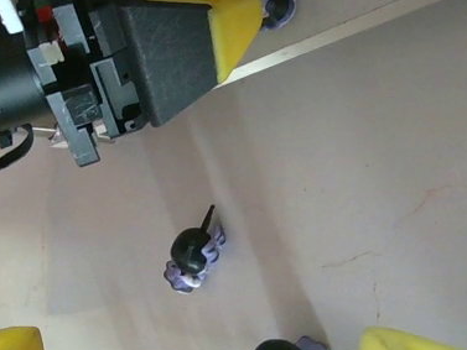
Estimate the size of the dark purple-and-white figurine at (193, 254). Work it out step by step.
Actual span ~ 6.2 cm
Edges: (171, 286), (217, 220)
Span in pixels = sqrt((217 - 171)**2 + (286 - 220)**2) = 80 px
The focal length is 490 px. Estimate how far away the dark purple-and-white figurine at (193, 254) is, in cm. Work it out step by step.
Distance from the camera = focal length * actual span / span in pixels = 490 * 6.2 / 80 = 38.0 cm
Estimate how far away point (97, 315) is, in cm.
51.3
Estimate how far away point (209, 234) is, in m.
0.376
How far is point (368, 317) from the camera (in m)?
0.280
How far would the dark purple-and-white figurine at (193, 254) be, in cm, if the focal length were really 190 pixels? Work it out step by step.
Distance from the camera = focal length * actual span / span in pixels = 190 * 6.2 / 80 = 14.7 cm
